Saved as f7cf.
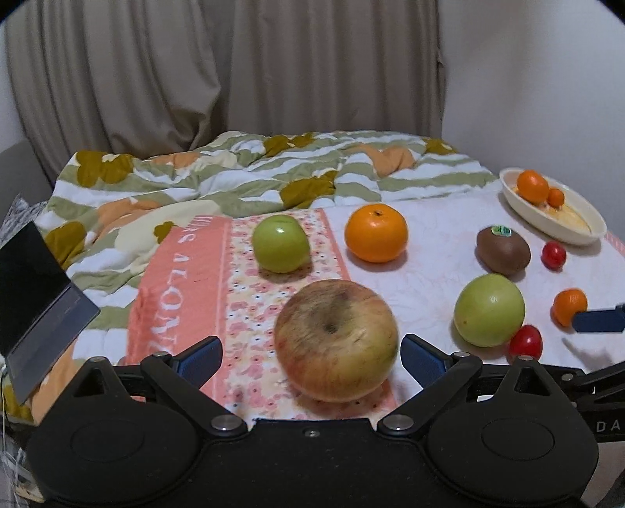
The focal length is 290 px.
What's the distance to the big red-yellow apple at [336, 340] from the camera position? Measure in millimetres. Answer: 143mm.
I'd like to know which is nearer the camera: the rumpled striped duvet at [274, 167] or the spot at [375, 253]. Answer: The spot at [375, 253].
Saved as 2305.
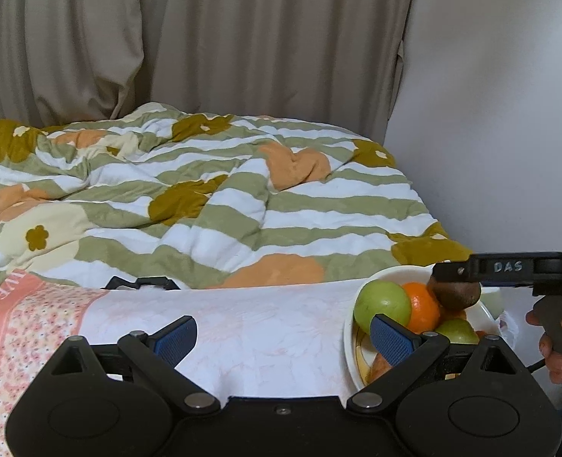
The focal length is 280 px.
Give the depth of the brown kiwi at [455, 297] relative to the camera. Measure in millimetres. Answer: 238mm.
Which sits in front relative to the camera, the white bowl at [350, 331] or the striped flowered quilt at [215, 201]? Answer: The white bowl.
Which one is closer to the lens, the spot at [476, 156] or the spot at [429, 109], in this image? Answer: The spot at [476, 156].
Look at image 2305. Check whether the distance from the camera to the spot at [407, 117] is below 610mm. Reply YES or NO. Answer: NO.
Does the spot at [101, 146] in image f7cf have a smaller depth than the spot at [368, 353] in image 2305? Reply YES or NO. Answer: NO.
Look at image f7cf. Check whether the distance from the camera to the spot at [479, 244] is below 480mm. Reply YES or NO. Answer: YES.
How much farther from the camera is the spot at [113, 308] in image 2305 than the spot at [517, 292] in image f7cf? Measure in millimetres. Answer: 77mm.
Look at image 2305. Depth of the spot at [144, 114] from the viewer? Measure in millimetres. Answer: 980mm.
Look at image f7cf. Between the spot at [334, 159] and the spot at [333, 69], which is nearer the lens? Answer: The spot at [334, 159].
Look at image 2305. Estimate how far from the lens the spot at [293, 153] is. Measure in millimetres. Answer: 869mm.
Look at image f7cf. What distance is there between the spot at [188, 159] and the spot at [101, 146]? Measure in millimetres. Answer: 603mm.
